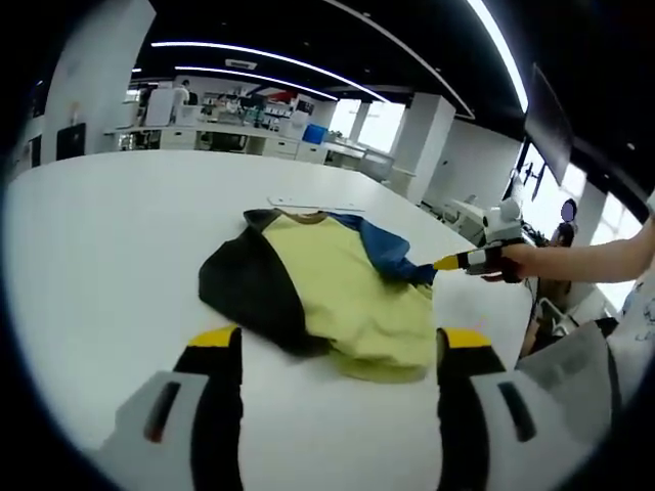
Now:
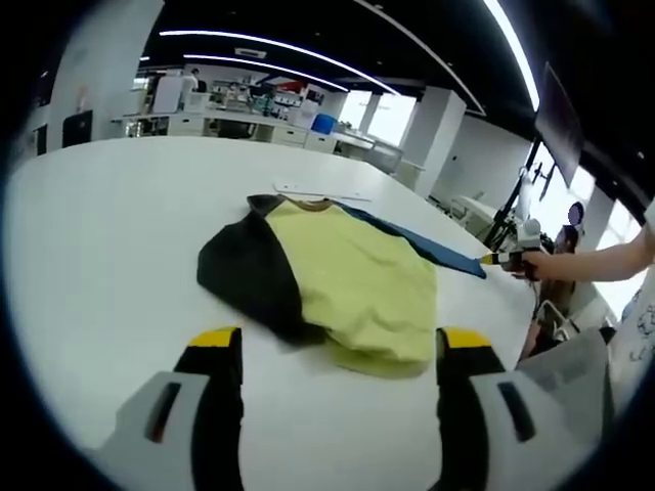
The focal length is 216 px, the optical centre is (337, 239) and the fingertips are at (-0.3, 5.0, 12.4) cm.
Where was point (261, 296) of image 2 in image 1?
[264, 310]
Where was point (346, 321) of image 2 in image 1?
[348, 332]
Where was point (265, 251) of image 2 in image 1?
[265, 266]
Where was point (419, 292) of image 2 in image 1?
[415, 299]
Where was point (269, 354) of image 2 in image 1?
[275, 366]
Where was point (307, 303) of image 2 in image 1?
[310, 315]
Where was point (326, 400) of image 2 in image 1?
[332, 408]
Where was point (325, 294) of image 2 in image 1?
[327, 306]
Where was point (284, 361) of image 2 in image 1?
[289, 373]
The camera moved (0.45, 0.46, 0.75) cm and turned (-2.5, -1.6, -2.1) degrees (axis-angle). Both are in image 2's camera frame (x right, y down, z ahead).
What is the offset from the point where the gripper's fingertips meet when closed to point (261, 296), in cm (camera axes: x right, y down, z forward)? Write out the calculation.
Same point in image 1: (264, 310)
Lens distortion: small
Corrected for the turn = (264, 310) rotated by (2.5, 1.6, 2.1) degrees = (269, 297)
Disparity in x = 269 − 261 = 8 px, too small to triangulate
Estimated depth ≈ 20.0 cm
Right of the camera ≈ -7.5 cm
Down from the camera ≈ 5.6 cm
From the fingertips = (right, down, depth) − fingertips = (-7.5, 5.6, 20.0) − (-0.3, 5.0, 12.4) = (-7.2, 0.6, 7.6) cm
Between the fingers? no
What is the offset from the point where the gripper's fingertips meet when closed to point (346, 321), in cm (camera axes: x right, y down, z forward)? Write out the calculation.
Same point in image 1: (348, 332)
Lens distortion: small
Corrected for the turn = (348, 332) rotated by (2.5, 1.6, 2.1) degrees = (351, 322)
Disparity in x = 351 − 346 = 5 px, too small to triangulate
Estimated depth ≈ 19.7 cm
Right of the camera ≈ 0.9 cm
Down from the camera ≈ 7.8 cm
From the fingertips = (right, down, depth) − fingertips = (0.9, 7.8, 19.7) − (-0.3, 5.0, 12.4) = (1.2, 2.8, 7.3) cm
Between the fingers? no
